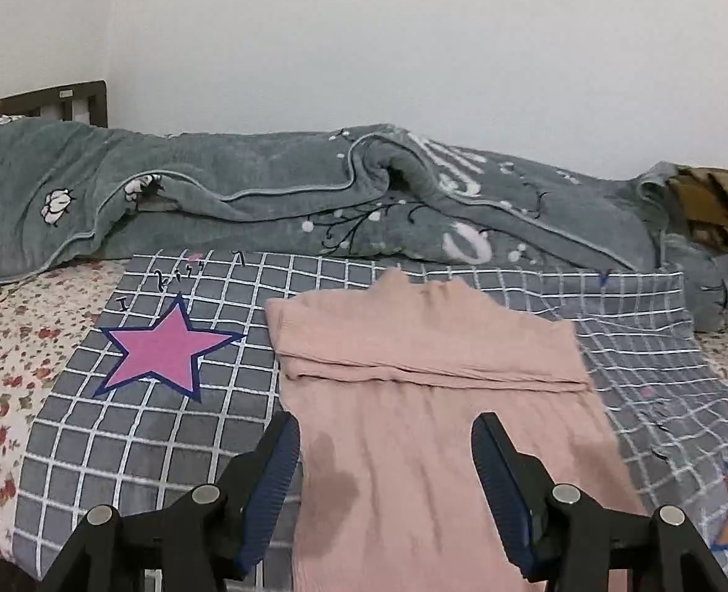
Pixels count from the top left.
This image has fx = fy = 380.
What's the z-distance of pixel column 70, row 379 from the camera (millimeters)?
317 mm
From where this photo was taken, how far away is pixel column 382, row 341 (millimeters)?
425 mm
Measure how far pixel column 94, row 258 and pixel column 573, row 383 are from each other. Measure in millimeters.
770 mm
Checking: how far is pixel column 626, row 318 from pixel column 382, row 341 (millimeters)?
489 mm
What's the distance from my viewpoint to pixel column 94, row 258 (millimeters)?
552 mm
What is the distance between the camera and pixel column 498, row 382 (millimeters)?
395 mm
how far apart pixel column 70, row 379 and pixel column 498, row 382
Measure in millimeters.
477 mm
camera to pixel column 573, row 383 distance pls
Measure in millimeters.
405 mm
